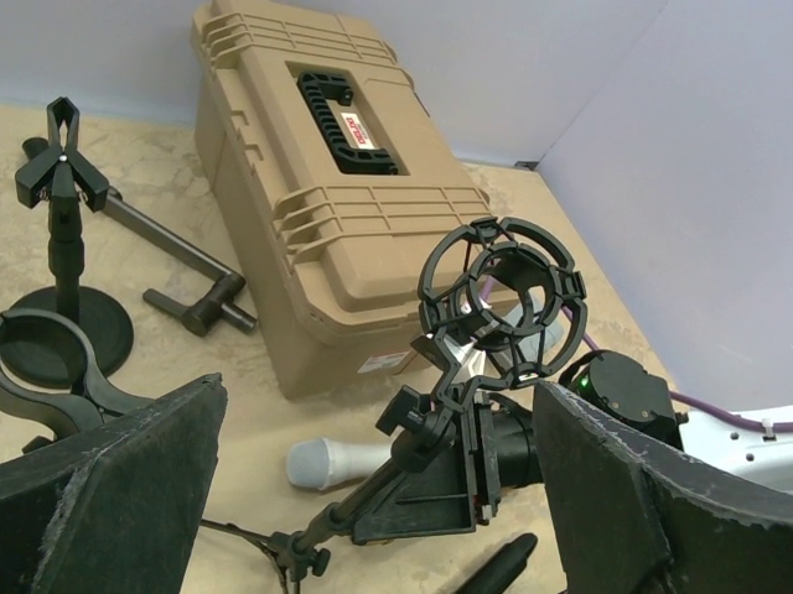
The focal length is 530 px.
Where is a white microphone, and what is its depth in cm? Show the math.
Location: (328, 463)
Endpoints: (336, 484), (339, 442)
Size in the image = √((339 − 336)² + (484 − 442)²) = 42 px
Real size ≈ 3.9 cm
Depth = focal length × real size ÷ size in the image = 530 × 3.9 ÷ 42 = 49.2 cm
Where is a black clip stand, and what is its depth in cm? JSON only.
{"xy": [58, 170], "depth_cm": 33.9}
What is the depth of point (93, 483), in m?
0.082
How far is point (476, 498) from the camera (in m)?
0.370
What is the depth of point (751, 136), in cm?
80.3
